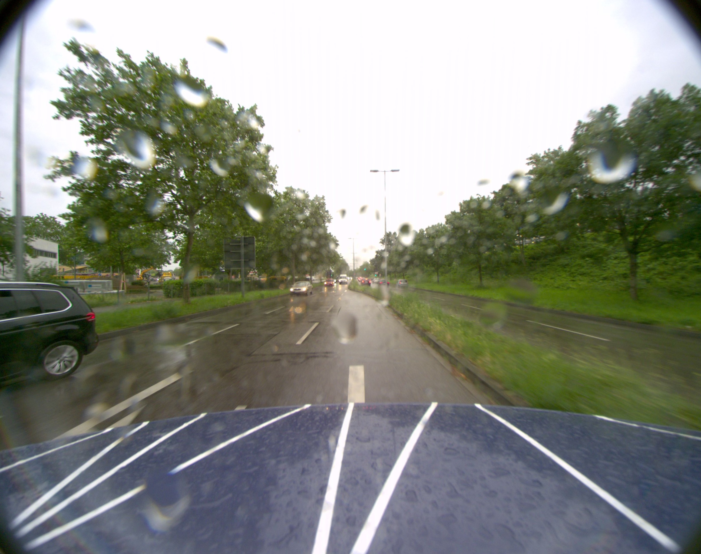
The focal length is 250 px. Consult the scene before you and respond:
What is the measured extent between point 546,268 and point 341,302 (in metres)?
24.1

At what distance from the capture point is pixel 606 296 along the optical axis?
49.2 feet

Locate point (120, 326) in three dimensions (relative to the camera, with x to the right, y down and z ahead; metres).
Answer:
(-7.82, 1.58, 8.33)

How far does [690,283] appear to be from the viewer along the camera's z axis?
13596 millimetres

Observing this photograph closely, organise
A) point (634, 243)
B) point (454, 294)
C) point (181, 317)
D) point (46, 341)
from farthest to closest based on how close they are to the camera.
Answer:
point (454, 294) → point (634, 243) → point (181, 317) → point (46, 341)

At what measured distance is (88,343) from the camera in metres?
4.58

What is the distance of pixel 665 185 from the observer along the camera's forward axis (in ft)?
29.2

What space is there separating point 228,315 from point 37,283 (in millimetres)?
10503

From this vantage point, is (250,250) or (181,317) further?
(250,250)

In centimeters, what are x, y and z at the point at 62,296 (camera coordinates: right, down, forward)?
(-521, 30, 443)

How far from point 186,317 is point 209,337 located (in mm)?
4484

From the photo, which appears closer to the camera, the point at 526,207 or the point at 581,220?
the point at 581,220

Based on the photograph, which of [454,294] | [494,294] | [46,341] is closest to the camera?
[46,341]

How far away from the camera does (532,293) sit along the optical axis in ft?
61.5

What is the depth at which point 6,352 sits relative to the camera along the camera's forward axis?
3.47 metres

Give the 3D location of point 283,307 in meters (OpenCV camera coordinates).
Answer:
(-4.26, 1.73, 15.38)

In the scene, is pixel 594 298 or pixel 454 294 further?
pixel 454 294

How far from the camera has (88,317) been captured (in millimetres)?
4660

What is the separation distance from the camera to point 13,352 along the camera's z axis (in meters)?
3.58

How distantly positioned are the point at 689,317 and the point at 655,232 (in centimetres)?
371

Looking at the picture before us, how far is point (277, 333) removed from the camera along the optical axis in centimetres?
789

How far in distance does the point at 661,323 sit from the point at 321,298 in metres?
18.4

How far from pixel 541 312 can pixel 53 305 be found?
17.3 m
